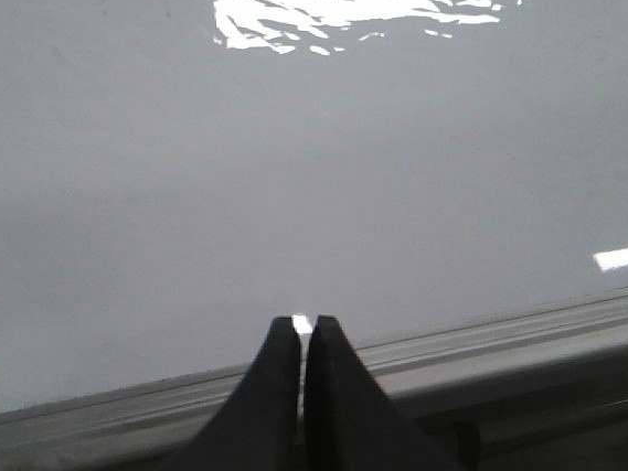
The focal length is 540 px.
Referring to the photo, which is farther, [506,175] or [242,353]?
[506,175]

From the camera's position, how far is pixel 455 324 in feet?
0.564

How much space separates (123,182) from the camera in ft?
0.526

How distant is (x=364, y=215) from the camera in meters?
0.174

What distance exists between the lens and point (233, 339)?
16.2 cm

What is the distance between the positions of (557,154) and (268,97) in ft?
0.331

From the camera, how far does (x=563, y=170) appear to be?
188mm

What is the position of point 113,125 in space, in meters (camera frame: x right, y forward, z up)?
(-0.060, 0.161, 0.033)

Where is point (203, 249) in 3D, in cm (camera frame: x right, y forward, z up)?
(-3.3, 16.3, -0.4)

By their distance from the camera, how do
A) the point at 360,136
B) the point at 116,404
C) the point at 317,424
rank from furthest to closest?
the point at 360,136
the point at 116,404
the point at 317,424

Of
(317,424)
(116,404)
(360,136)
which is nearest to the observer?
(317,424)

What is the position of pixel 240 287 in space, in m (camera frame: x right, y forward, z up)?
(-0.022, 0.164, -0.015)

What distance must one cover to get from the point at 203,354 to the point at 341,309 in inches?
1.69

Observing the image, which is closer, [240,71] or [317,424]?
[317,424]

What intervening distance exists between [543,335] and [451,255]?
35 millimetres

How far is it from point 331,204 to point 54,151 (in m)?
0.084

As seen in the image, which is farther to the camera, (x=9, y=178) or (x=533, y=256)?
(x=533, y=256)

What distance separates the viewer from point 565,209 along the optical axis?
186mm

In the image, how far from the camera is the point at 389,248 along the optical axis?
6.84 inches

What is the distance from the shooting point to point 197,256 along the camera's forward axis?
162mm

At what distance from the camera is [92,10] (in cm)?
16.2

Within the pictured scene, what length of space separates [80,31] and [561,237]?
0.546ft
